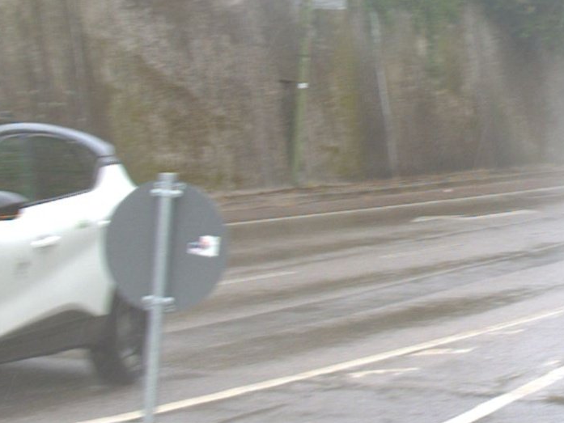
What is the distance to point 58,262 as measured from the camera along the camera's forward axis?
15364 mm

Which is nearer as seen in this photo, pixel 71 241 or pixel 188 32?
pixel 71 241

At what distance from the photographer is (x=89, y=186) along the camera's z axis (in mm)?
15853

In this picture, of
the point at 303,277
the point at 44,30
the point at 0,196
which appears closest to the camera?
the point at 0,196

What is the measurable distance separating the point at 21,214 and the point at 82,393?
4.21 feet

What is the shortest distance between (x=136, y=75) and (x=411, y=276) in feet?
31.3

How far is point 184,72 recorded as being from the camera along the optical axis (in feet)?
119

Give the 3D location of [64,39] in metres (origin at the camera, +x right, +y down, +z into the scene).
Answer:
(-2.57, -2.01, 32.80)

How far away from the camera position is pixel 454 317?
21.5 metres

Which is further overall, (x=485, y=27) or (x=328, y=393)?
(x=485, y=27)

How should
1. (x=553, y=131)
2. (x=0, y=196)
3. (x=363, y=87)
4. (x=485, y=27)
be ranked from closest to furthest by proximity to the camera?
(x=0, y=196) < (x=363, y=87) < (x=485, y=27) < (x=553, y=131)

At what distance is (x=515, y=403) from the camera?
51.7 feet

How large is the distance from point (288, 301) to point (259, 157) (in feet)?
51.8

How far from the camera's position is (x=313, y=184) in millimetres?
39381

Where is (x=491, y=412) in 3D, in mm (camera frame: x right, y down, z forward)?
(1164, 1111, 15393)

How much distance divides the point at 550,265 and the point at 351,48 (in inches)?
583

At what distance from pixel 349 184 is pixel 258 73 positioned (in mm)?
2568

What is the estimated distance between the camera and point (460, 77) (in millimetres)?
47930

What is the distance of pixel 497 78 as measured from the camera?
50223mm

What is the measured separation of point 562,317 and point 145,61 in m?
13.9

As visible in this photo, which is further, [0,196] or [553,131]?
[553,131]

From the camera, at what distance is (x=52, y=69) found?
32403 mm

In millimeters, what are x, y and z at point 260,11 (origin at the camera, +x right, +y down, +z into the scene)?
(-304, -2815, 39299)
